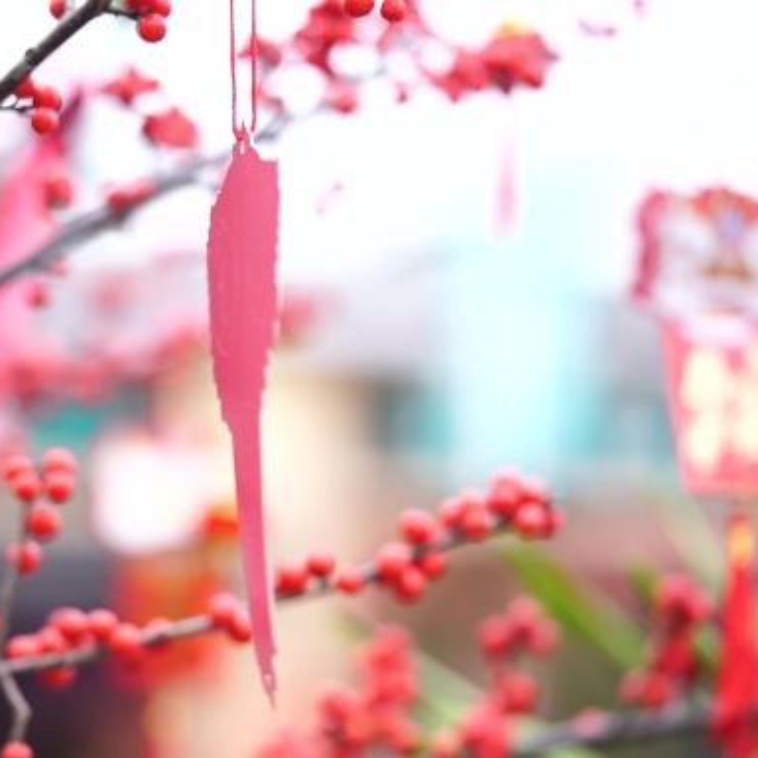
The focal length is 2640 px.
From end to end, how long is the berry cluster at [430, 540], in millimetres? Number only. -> 101
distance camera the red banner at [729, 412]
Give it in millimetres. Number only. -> 1218
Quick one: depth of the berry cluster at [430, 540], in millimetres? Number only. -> 927
